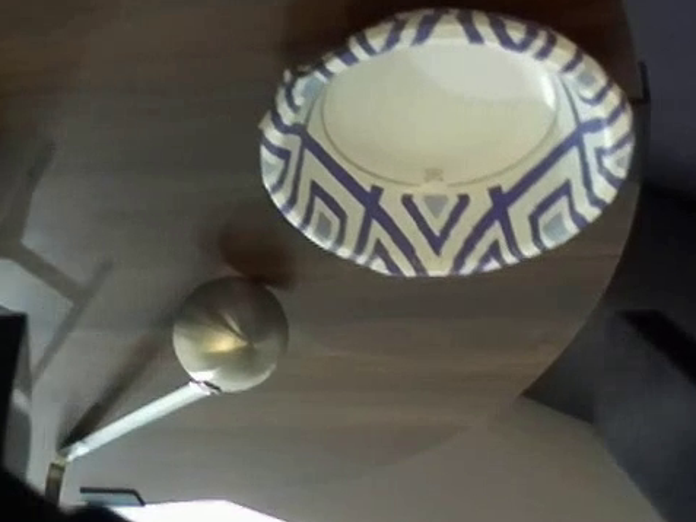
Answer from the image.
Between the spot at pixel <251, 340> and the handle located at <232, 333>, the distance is 0.4 inches.
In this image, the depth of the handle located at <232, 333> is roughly 23.1 inches.
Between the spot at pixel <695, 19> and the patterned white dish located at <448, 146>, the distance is 32.5 inches.
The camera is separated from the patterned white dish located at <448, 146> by 19.8 inches.
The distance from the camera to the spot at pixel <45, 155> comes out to 21.0 inches.
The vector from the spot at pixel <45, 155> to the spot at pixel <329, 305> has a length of 7.3 inches.
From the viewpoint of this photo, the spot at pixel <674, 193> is 57.6 inches away.
